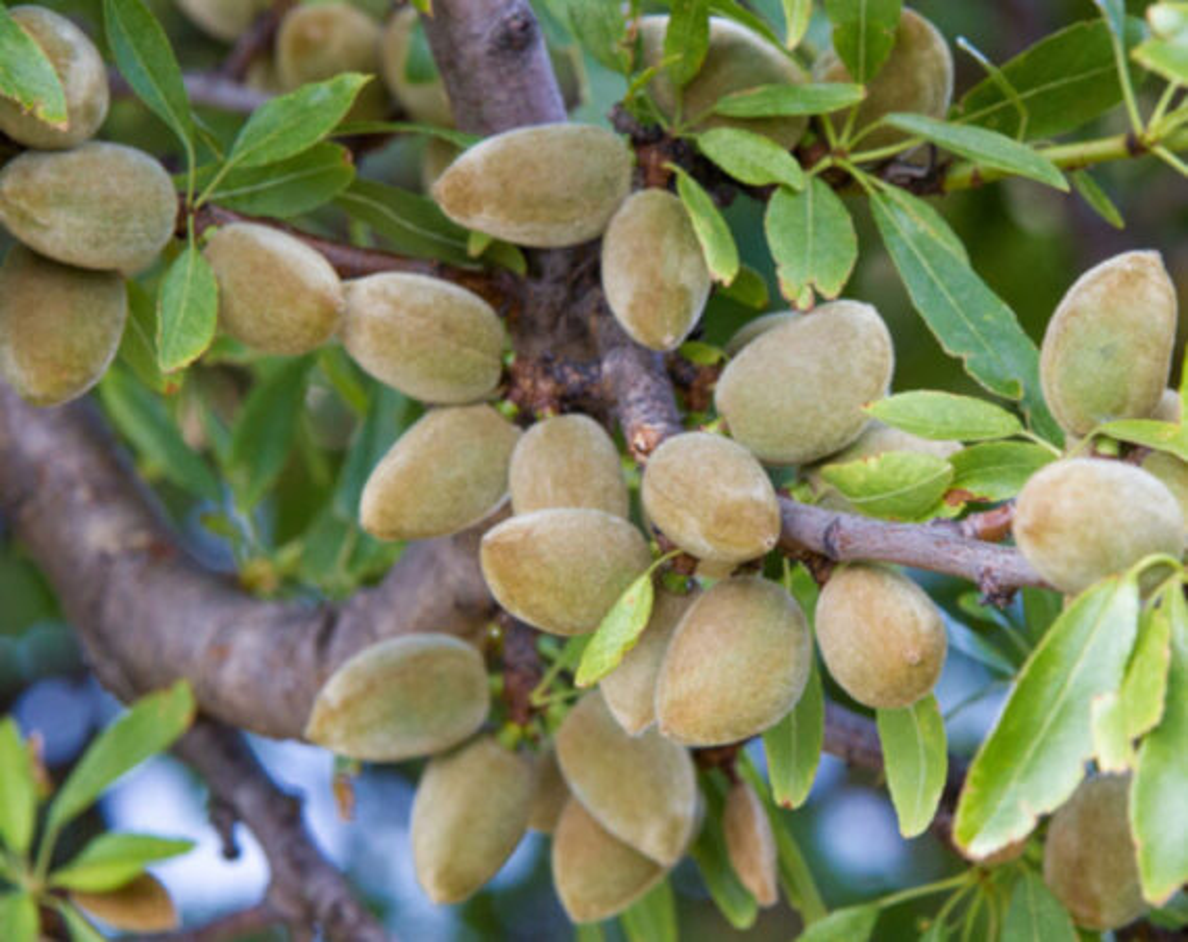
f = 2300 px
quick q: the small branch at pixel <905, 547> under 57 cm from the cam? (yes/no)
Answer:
yes
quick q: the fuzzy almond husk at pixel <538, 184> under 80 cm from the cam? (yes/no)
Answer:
yes
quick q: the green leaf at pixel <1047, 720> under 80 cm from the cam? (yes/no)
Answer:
yes
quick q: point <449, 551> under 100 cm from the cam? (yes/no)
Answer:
yes
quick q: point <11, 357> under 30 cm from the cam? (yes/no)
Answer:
no
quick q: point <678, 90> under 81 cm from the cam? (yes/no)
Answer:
yes
